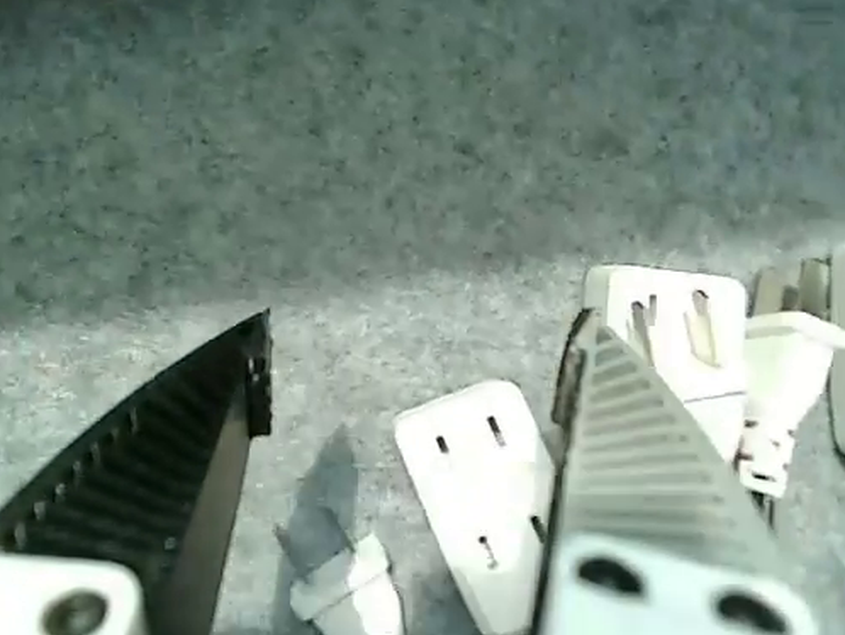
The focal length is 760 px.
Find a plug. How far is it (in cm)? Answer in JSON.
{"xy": [345, 578], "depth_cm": 17.4}
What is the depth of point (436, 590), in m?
0.17
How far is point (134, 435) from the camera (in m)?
0.10
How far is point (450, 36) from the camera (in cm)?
17.9
